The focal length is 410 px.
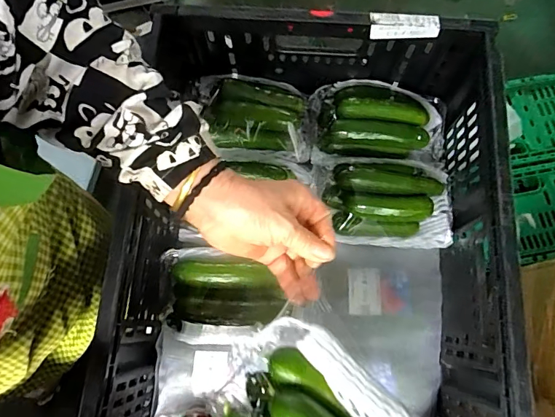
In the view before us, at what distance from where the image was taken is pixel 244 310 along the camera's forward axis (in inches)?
18.39

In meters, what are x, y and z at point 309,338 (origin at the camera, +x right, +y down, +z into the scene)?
(0.024, 0.096, 0.305)

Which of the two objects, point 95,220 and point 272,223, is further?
point 95,220

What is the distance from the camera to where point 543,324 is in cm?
58.3

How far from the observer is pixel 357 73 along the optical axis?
0.556m

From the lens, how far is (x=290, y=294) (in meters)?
0.355

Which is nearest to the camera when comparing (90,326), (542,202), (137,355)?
(137,355)

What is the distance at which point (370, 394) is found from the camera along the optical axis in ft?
0.972

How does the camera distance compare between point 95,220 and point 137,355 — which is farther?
point 95,220

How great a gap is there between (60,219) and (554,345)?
2.146ft

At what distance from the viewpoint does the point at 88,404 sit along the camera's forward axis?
36.7 cm

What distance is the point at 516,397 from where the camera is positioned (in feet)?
1.164

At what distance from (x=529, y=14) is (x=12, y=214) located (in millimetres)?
1686

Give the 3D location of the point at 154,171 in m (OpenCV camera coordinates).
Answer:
(-0.096, -0.029, 0.322)

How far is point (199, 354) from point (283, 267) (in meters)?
0.219

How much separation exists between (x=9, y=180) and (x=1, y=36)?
8.3cm

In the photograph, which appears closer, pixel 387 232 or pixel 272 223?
pixel 272 223

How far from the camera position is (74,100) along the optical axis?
0.302 metres

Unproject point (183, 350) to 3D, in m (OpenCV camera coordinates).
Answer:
(-0.118, 0.177, 0.514)

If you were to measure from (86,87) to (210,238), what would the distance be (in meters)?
0.146

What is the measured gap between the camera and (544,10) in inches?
55.00

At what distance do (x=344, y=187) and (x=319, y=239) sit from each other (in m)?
0.158

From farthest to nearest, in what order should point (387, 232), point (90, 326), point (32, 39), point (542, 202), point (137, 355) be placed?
1. point (542, 202)
2. point (90, 326)
3. point (387, 232)
4. point (137, 355)
5. point (32, 39)
